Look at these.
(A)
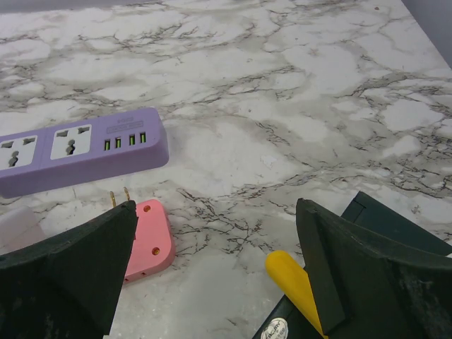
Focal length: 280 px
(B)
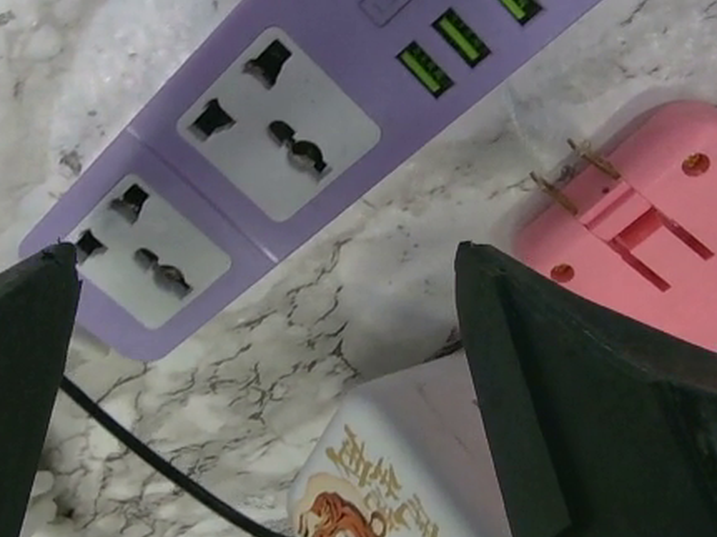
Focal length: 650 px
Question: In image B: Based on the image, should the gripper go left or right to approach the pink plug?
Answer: right

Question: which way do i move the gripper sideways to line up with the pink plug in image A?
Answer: left

